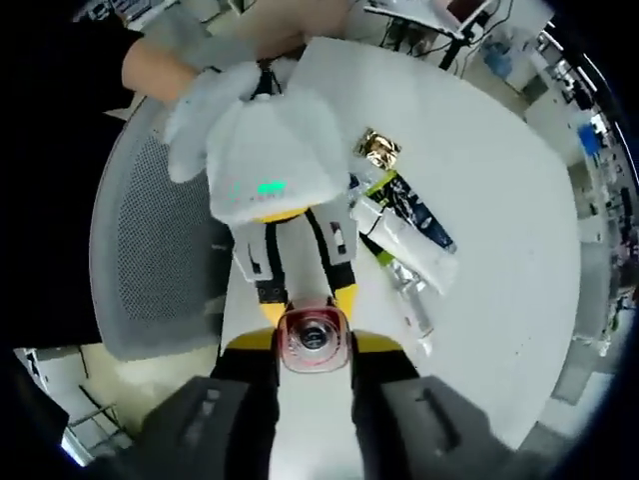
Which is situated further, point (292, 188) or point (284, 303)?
point (284, 303)

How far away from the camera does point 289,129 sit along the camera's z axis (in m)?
0.070

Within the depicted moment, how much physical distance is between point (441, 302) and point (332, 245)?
22.5 cm

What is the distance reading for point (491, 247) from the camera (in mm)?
281

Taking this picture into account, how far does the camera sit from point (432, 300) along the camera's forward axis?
0.871ft

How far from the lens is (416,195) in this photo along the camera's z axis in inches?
11.34

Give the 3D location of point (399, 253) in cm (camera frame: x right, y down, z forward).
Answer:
(10.5, 1.9, 25.3)

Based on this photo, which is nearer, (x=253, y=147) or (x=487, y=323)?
(x=253, y=147)

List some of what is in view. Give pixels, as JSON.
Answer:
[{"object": "desk", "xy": [499, 199]}]

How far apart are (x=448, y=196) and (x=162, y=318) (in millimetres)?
445

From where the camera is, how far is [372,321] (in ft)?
0.852

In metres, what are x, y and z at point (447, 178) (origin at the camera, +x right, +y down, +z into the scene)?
(0.223, -0.103, 0.298)

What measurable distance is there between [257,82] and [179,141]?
0.135 feet

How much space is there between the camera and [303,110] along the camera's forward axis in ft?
0.262

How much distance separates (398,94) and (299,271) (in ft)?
1.273

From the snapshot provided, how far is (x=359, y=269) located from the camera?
0.271 m

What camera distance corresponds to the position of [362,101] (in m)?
0.320

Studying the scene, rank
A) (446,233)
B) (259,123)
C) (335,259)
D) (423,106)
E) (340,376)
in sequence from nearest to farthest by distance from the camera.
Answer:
(259,123), (335,259), (340,376), (446,233), (423,106)
